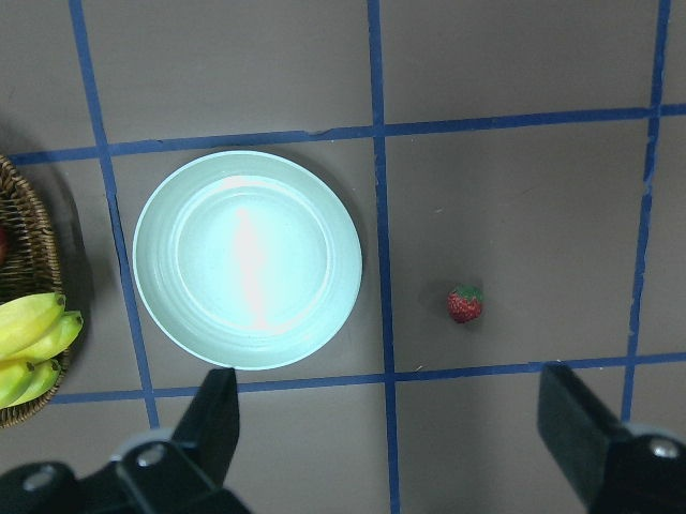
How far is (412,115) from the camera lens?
0.428 meters

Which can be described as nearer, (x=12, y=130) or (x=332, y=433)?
(x=12, y=130)

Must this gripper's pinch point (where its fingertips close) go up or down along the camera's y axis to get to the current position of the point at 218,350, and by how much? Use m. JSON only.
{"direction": "down", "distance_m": 0.049}

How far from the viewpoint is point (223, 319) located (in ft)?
1.526

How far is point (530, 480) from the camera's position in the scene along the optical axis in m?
0.532

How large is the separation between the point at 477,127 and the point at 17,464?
56.5 cm

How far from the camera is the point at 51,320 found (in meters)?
0.383

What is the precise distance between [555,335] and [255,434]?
0.314 meters

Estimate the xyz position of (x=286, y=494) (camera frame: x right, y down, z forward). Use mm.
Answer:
(-69, 253, 530)

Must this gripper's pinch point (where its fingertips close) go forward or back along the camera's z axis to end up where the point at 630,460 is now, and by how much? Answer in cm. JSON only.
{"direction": "back", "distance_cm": 6.2}

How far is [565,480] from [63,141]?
59.1cm

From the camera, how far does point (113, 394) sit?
1.621 feet

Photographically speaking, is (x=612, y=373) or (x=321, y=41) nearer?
(x=321, y=41)

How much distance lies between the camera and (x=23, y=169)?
43.4cm

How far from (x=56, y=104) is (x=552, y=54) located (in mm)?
418

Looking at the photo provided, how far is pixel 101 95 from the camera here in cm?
41.9

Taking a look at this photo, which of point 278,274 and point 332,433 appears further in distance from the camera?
point 332,433

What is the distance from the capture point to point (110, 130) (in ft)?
1.400

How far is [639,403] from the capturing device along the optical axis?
508 mm

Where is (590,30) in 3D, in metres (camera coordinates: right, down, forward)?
(0.197, -0.186, 0.413)

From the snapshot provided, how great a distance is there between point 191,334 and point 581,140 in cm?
38.8

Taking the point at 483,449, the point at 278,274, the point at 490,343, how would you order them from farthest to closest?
the point at 483,449, the point at 490,343, the point at 278,274

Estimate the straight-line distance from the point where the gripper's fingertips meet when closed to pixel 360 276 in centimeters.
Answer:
28.3

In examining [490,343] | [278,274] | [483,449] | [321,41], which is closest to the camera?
[321,41]

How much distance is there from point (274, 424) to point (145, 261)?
0.207 m

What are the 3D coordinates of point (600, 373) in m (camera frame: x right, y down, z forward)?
(0.248, 0.117, 0.498)

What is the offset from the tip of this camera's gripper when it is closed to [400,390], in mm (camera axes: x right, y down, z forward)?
(37, 96, 340)
